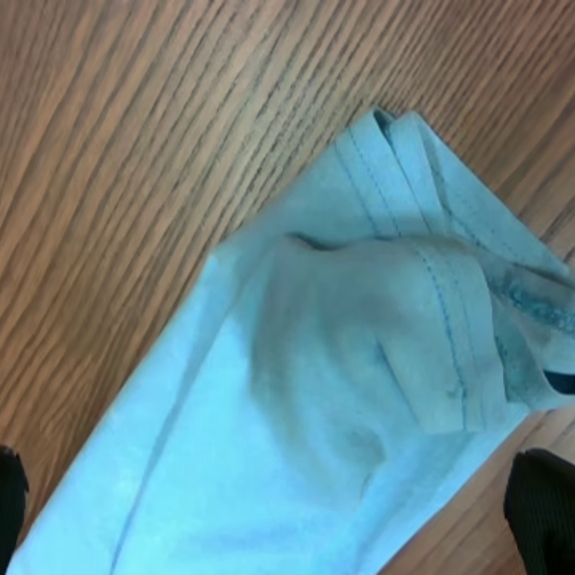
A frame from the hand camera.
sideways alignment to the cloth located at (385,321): Right by 0.036m
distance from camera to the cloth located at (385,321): 0.158m
